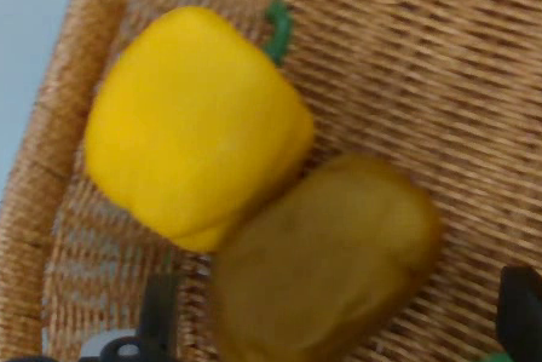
Can I get the width of the yellow-brown potato located at column 339, row 253? Give it in mm. Tell me briefly.
Answer:
That'd be about 53 mm.
Would a 90 mm slot accommodate the yellow pepper located at column 199, row 134 widthwise? Reply YES or NO.
Answer:
YES
If you measured the yellow-brown potato located at column 339, row 253 with a tape, what would you get along its longest side? Give it in mm. Tell me briefly.
Answer:
Around 86 mm, longest side.
